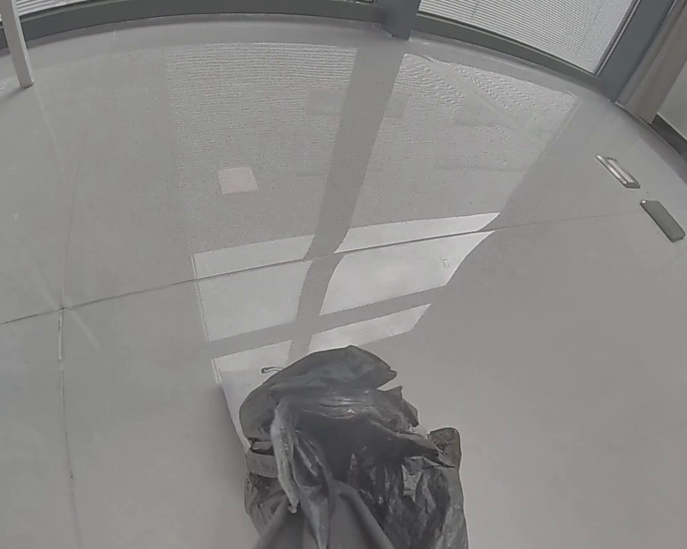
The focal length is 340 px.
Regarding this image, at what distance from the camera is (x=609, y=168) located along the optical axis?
0.743 m

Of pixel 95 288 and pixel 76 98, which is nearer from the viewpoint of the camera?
pixel 95 288

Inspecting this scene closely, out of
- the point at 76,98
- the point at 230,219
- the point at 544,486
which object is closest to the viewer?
the point at 544,486

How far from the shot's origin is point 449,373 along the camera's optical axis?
276 mm

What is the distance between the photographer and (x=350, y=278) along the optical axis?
1.035ft

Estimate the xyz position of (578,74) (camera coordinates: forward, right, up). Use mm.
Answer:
(1434, 1199, 1032)

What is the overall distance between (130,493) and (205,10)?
106.4 centimetres

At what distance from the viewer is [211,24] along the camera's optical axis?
77.0cm

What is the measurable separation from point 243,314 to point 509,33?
5.356 ft

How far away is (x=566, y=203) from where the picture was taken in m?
0.529

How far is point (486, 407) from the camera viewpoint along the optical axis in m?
0.262

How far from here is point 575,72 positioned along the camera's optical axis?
1416 millimetres

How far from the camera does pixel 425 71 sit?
0.790m

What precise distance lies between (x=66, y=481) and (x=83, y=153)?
1.258ft

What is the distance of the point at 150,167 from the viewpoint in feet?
1.177

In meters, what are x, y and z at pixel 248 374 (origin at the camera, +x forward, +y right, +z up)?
(0.237, -0.069, -0.072)

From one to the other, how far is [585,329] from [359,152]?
36.1 centimetres

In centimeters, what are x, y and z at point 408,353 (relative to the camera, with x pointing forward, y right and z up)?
(27.9, 5.5, -6.5)

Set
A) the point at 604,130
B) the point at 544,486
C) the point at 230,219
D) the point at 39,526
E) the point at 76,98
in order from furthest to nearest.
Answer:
the point at 604,130 > the point at 76,98 > the point at 230,219 > the point at 544,486 > the point at 39,526

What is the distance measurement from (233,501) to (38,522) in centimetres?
13.6

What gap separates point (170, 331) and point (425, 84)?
29.65 inches

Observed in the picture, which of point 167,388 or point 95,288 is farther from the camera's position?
point 95,288

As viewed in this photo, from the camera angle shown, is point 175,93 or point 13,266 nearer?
point 13,266
